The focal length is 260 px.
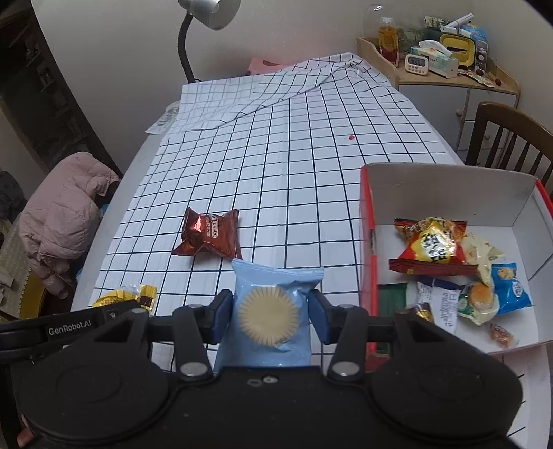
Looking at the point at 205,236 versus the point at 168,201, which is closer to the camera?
the point at 205,236

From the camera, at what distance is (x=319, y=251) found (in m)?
0.352

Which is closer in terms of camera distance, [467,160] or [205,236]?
[205,236]

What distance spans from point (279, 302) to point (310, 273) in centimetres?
2.4

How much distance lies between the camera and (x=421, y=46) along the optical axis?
0.600m

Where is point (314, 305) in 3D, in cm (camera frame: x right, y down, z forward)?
(2.1, 3.5, 12.4)

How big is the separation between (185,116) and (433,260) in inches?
30.96

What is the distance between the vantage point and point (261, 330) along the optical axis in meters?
0.126

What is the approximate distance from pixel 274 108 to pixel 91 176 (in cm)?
83.3

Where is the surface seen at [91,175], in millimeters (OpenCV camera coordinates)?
(-783, -263, 893)

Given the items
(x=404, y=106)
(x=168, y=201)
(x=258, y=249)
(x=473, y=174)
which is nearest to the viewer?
(x=473, y=174)

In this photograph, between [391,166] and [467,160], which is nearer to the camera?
[391,166]

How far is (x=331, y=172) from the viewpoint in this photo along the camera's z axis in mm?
443

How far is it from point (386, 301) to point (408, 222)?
0.111m

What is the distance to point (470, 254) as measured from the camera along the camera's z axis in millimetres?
244

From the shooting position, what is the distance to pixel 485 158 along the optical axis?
66.8cm

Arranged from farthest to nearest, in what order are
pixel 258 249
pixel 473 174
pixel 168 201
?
pixel 168 201, pixel 258 249, pixel 473 174

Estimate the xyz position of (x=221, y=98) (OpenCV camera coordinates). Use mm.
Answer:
(-164, -443, 740)

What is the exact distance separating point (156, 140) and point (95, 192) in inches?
17.71

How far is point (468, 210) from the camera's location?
290 mm

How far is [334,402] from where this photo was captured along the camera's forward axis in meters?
0.046

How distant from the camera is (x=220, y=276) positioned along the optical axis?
0.362m

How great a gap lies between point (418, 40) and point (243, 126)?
778 mm
